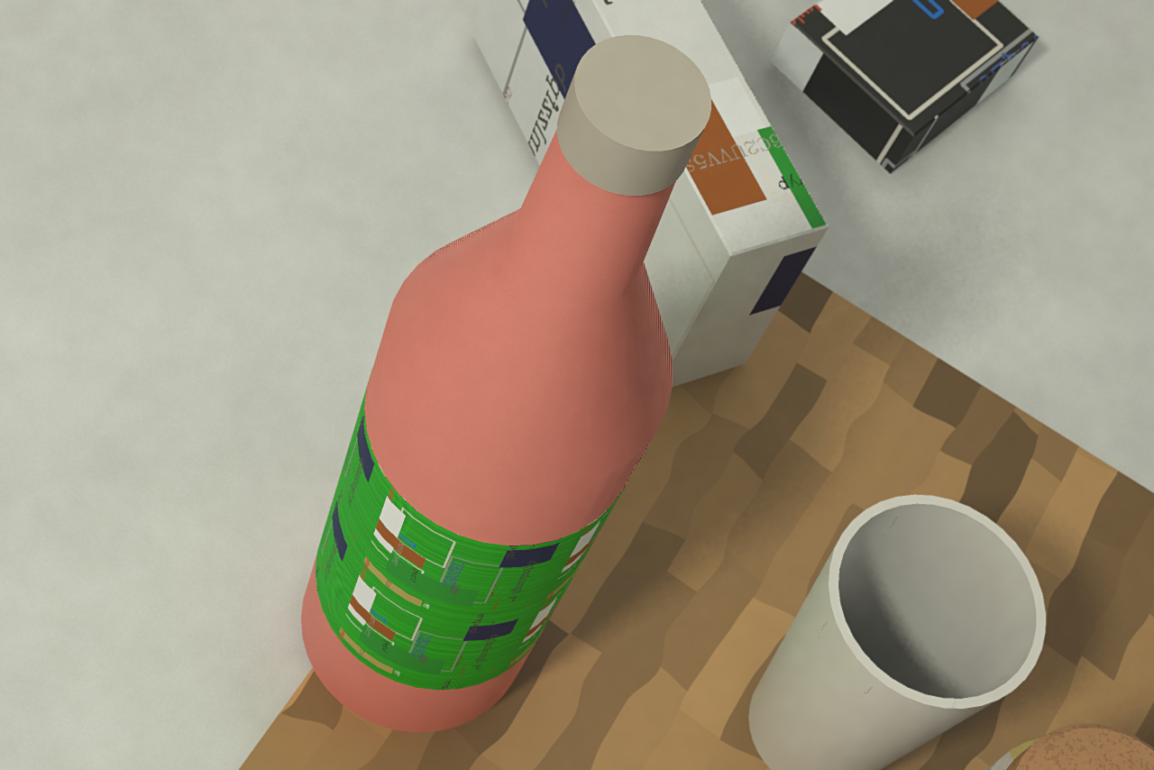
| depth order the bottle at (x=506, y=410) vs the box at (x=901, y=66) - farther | box |
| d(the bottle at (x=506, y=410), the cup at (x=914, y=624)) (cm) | 23 |
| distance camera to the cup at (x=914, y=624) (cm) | 69 |
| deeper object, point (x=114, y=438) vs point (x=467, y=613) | point (x=114, y=438) |
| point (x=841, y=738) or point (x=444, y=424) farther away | point (x=841, y=738) |
